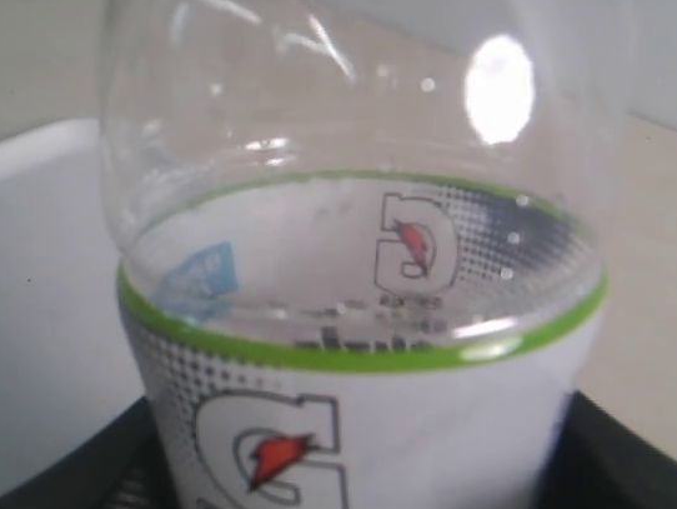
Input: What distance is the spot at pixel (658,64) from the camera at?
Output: 0.44 metres
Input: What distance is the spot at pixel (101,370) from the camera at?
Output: 0.26 metres
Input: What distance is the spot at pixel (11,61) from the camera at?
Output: 0.44 metres
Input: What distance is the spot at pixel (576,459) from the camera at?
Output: 0.08 metres
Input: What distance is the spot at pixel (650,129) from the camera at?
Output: 0.47 metres
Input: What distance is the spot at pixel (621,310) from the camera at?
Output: 0.32 metres
